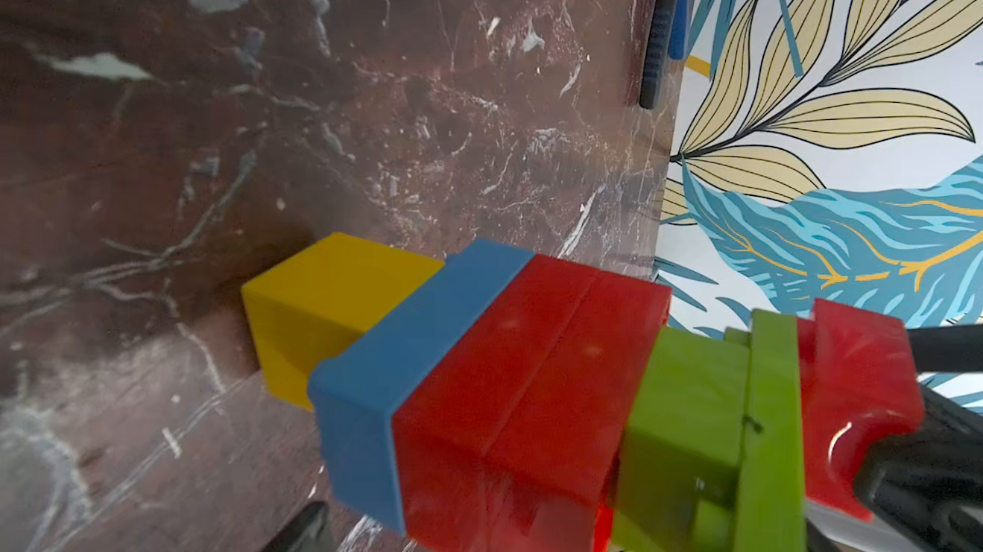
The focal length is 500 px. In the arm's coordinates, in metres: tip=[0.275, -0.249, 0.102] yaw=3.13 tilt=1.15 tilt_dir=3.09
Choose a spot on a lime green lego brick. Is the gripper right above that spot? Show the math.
Lime green lego brick: pixel (680, 449)
Going straight down, the gripper lands at: (543, 518)
Offset right in the image ≈ 0.009 m
Offset up in the image ≈ 0.019 m
Image right, in the arm's axes = (cos(yaw), sin(yaw)) = (cos(3.13), sin(3.13)) = (-1.000, 0.012)
Image up, in the arm's axes = (-sin(yaw), cos(yaw)) = (-0.012, -1.000)
Move = offset right · image right + offset up · image up = 0.009 · (-1.000, 0.012) + 0.019 · (-0.012, -1.000) = (-0.009, -0.019) m
Goal = tip + move = (0.275, -0.249) + (-0.009, -0.019) = (0.266, -0.268) m
Distance to move = √((-0.009)² + (-0.019)²) = 0.021 m
Lined up (within 0.02 m)? 0.021 ≥ 0.02, so no
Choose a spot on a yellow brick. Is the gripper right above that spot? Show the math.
Yellow brick: pixel (328, 294)
Going straight down, the gripper lands at: (543, 518)
Offset right in the image ≈ 0.017 m (measured parallel to the ground, though from here the point appears left of the landing spot)
Offset up in the image ≈ 0.019 m
Image right, in the arm's axes = (cos(yaw), sin(yaw)) = (cos(3.13), sin(3.13)) = (-1.000, 0.012)
Image up, in the arm's axes = (-sin(yaw), cos(yaw)) = (-0.012, -1.000)
Move = offset right · image right + offset up · image up = 0.017 · (-1.000, 0.012) + 0.019 · (-0.012, -1.000) = (-0.017, -0.019) m
Goal = tip + move = (0.275, -0.249) + (-0.017, -0.019) = (0.258, -0.268) m
Distance to move = √((-0.017)² + (-0.019)²) = 0.025 m
Lined up (within 0.02 m)? 0.025 ≥ 0.02, so no
